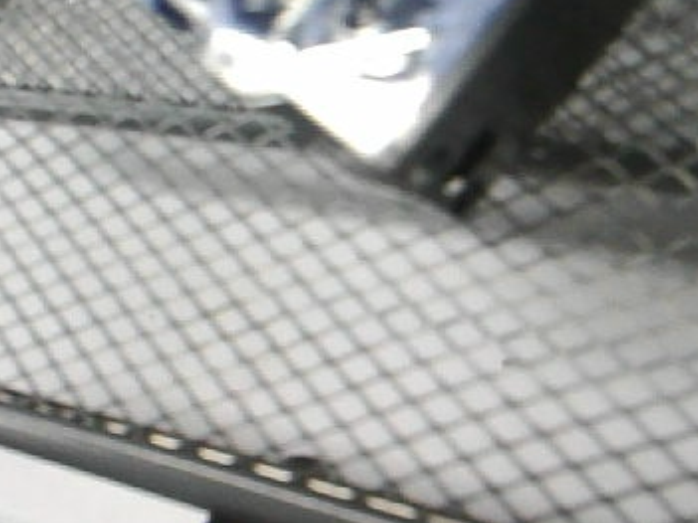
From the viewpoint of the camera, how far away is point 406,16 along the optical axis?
0.310 ft

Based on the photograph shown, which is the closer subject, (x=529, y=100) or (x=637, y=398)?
(x=529, y=100)

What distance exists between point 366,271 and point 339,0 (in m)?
0.12

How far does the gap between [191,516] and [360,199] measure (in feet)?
0.26

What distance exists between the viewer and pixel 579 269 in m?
0.20

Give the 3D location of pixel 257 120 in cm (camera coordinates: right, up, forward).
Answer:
(-1.7, 2.5, 17.6)

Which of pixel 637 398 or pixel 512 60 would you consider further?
pixel 637 398

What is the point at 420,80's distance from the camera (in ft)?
0.30

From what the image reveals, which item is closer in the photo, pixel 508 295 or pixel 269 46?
pixel 269 46

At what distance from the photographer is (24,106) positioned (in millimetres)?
191

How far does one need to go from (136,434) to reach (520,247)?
0.368 ft

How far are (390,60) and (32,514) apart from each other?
0.579ft

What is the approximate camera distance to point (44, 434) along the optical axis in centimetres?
10.5

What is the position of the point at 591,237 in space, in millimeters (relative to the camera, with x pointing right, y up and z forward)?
(47, 5, 195)

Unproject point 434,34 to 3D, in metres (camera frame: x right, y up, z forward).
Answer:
(0.008, 0.021, 0.093)

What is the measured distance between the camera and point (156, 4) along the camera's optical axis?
0.10 meters

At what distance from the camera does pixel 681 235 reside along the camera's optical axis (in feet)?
0.62

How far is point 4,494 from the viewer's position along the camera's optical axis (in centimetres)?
23.4

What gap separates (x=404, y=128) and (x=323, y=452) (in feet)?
0.40

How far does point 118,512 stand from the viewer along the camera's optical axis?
22.0 centimetres
